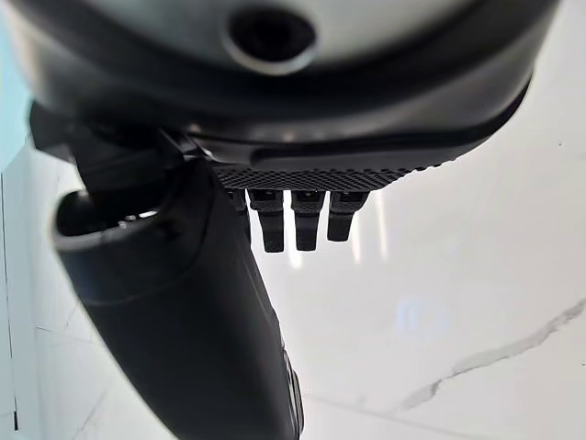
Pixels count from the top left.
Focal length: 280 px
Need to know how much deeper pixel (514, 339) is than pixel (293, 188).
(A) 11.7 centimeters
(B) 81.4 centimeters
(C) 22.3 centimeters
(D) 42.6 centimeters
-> (C)
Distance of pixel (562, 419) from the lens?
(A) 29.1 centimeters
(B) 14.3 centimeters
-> (A)
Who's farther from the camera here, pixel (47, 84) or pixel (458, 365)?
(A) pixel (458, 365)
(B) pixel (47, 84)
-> (A)
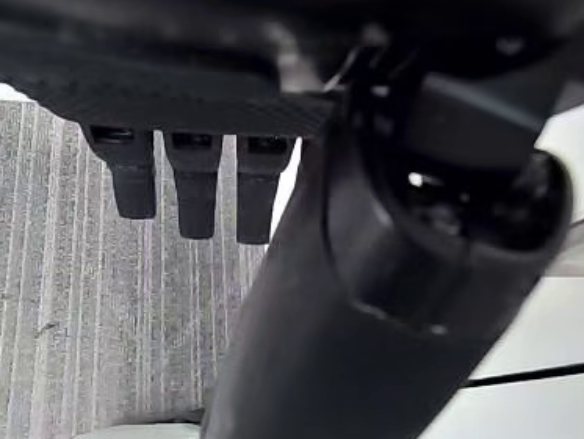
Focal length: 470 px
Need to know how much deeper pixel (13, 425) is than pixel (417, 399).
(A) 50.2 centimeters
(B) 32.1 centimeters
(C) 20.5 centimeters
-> (A)
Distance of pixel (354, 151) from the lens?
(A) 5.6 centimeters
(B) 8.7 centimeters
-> (A)
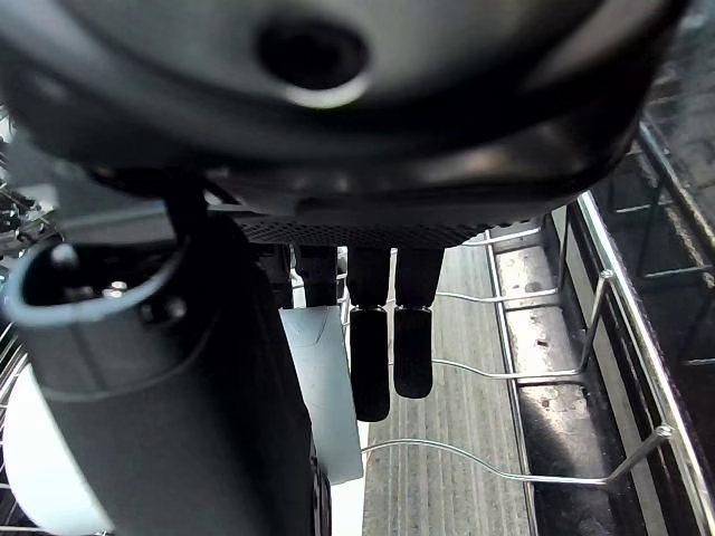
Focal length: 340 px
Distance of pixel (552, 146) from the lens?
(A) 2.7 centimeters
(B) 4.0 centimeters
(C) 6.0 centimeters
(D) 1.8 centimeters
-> (C)
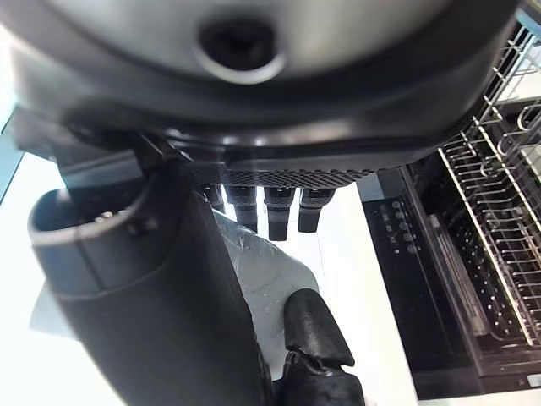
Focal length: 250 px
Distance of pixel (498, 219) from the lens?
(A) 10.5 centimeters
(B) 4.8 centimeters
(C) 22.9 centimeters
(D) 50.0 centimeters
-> (D)
